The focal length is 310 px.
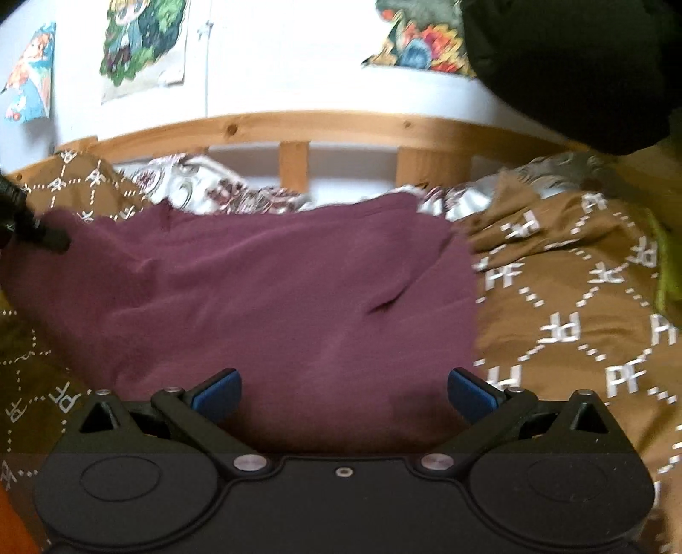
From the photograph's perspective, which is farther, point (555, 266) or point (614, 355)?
point (555, 266)

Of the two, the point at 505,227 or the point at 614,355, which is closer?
the point at 614,355

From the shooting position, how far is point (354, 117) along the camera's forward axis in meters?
0.436

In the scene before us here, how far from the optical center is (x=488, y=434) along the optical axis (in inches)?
2.53

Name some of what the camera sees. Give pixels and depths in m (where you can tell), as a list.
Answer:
- garment (277, 290)
- quilt (576, 298): 0.213 m

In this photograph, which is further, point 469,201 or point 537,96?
point 469,201

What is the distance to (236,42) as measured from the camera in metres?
0.430

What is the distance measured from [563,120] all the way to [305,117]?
369 millimetres

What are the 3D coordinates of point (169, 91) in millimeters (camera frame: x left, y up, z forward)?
(358, 410, 479)

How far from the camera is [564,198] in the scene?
24.1 centimetres

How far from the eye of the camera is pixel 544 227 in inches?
9.47

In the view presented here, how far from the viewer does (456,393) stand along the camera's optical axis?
117 millimetres

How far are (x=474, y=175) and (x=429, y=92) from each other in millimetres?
169

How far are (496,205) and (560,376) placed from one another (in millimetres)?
163

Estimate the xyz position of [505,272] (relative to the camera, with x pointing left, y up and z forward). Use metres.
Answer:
(-0.145, 0.017, 0.260)

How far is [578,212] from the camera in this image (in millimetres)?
233

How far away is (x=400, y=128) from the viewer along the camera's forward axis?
0.437 metres

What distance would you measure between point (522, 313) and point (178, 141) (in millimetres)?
584
